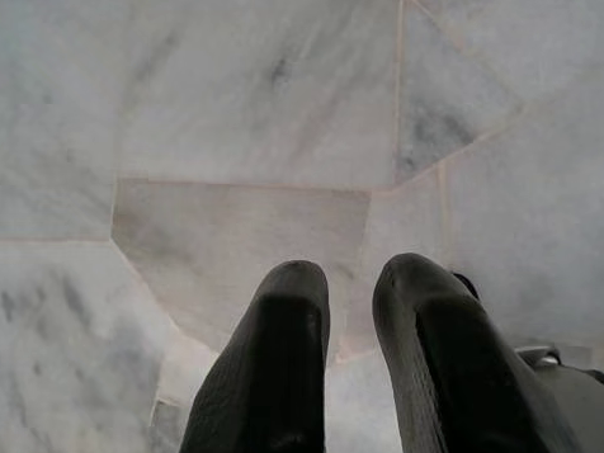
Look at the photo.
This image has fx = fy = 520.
Operator: Camera distance of the surface at 67,256 in millimeters?
Robot: 744
Operator: camera to the surface at 141,265 distance pls
Report lengths in millimeters.
Robot: 724
Operator: What's the distance from my viewpoint to the surface at 270,165 in millimeters?
Robot: 698
Operator: what is distance of the surface at 515,34 to the camera
Report lengths in millimeters.
Robot: 661
Operator: In this picture, how far from the camera is the surface at 99,320 in millimeters?
Robot: 730
Operator: Work out how far the surface at 377,251 is from the camera's viewpoint. Report lengths in millimeters.
Robot: 664
